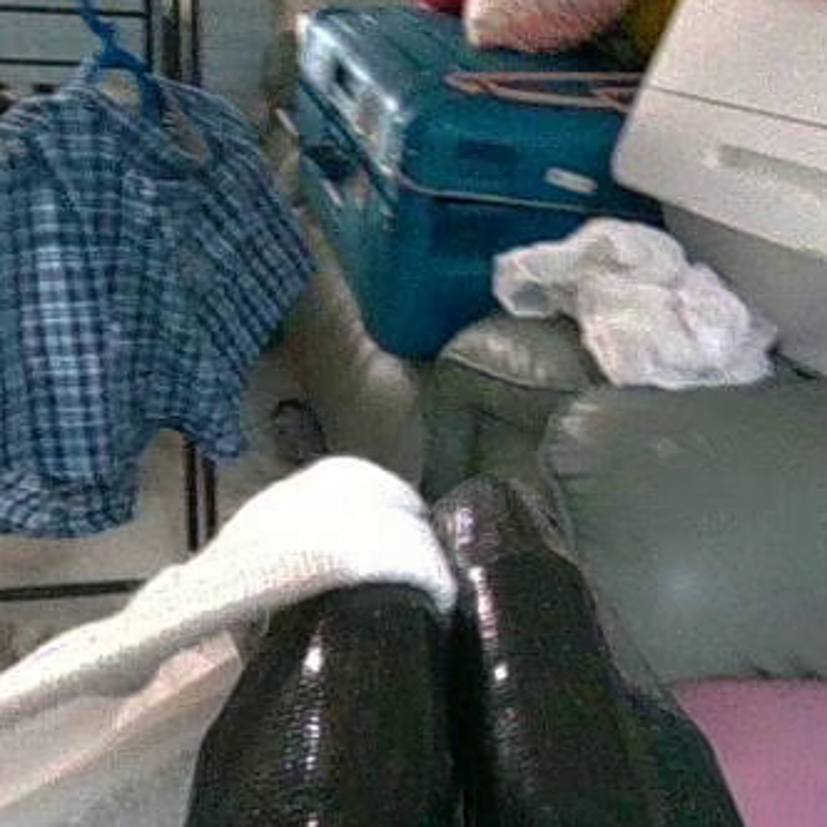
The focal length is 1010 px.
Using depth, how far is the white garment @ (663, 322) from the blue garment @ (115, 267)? It comes to 42.2 centimetres.
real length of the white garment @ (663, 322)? Approximately 19.9 centimetres.
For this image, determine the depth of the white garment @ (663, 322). 77.6 centimetres from the camera.
